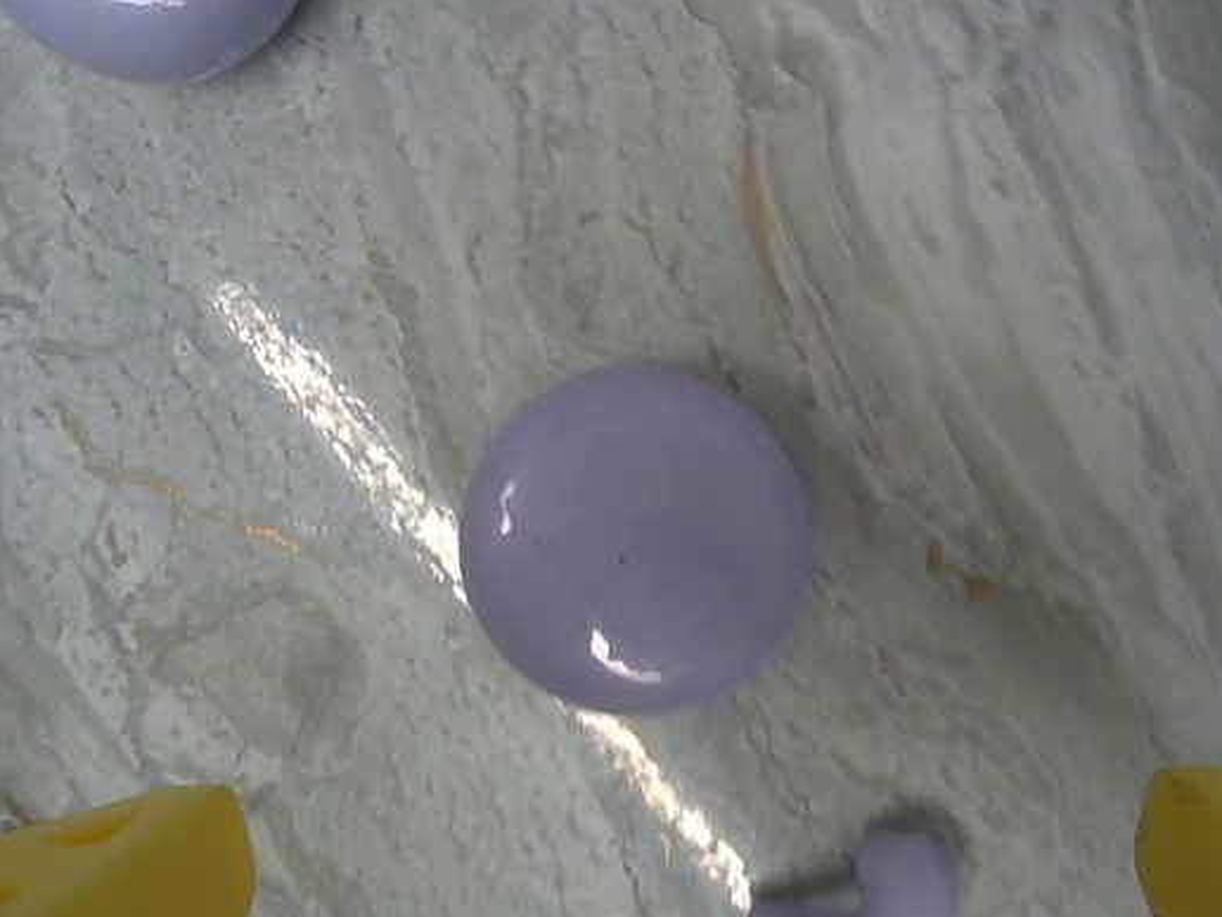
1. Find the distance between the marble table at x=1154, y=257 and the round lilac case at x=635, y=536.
8.2 cm
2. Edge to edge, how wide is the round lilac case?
4.9 cm
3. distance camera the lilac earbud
13.6 cm
